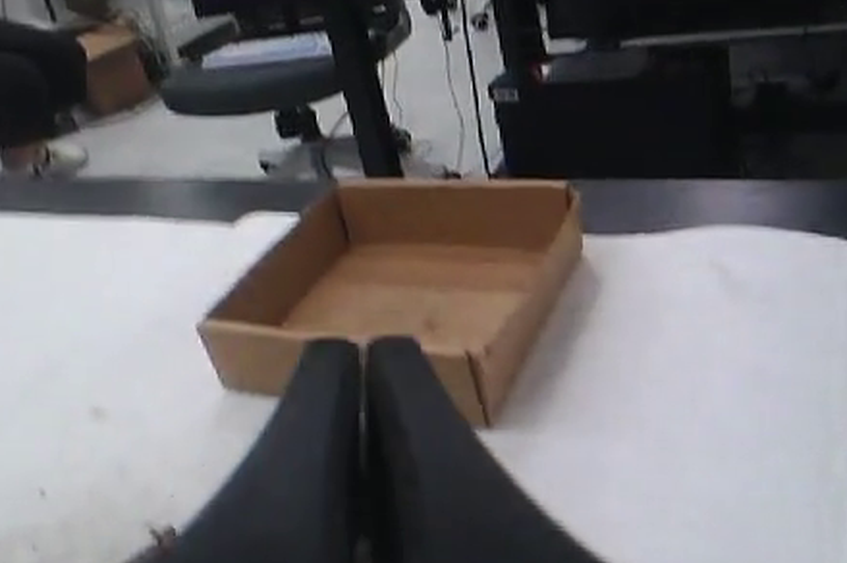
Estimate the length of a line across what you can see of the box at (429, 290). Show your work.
True size ≈ 16.8 cm
Opposite edges: (255, 265), (551, 308)
Size in the image = √((551 - 255)² + (308 - 265)²) = 299 px
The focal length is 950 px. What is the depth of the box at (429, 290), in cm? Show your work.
Depth = focal length × true size / size in the image = 950 × 16.8 / 299 = 53.4 cm
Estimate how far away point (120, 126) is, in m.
3.381
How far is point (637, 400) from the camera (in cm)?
41.6
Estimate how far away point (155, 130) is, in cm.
326.8
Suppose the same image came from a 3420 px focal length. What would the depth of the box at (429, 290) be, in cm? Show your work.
Depth = focal length × true size / size in the image = 3420 × 16.8 / 299 = 192.2 cm
